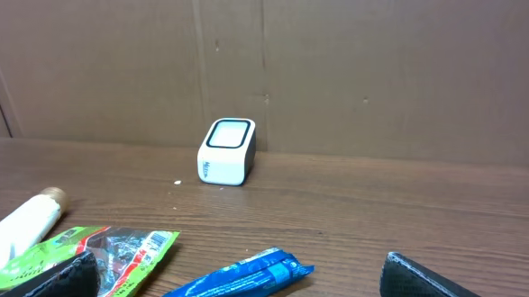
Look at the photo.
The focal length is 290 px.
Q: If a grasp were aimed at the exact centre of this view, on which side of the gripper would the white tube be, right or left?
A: Left.
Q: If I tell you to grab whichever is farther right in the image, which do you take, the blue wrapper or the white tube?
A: The blue wrapper.
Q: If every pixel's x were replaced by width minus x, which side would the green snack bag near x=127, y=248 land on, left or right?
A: Right.
